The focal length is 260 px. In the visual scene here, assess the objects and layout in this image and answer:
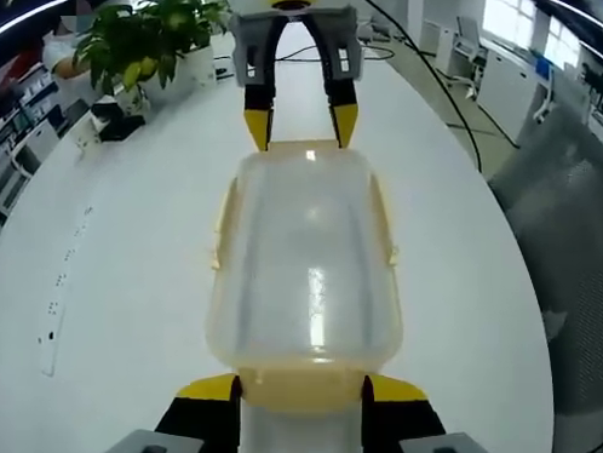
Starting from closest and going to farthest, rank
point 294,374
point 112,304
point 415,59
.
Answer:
point 294,374
point 112,304
point 415,59

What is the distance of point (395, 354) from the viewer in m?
0.172

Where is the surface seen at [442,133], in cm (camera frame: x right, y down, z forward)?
(23.1, -16.1, 36.0)

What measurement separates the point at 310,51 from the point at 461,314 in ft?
2.674

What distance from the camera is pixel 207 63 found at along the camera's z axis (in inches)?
18.90

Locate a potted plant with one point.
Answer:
(155, 34)

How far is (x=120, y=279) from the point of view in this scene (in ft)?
0.759

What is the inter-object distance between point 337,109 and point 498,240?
0.745 feet

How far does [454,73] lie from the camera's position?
2.520 m

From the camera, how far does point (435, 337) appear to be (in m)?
0.179

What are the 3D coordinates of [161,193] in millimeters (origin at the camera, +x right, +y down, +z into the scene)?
(-187, -50, 308)

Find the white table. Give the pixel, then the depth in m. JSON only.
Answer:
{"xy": [102, 274], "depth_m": 0.237}

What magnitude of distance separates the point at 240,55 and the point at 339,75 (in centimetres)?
7.8

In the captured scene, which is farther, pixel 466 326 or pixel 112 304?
pixel 112 304

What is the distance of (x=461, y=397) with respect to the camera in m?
0.143

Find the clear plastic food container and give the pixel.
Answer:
(304,268)

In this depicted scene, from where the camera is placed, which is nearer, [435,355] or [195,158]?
[435,355]

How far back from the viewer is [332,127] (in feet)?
1.201

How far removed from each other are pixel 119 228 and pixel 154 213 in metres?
0.059

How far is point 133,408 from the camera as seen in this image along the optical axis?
148 millimetres
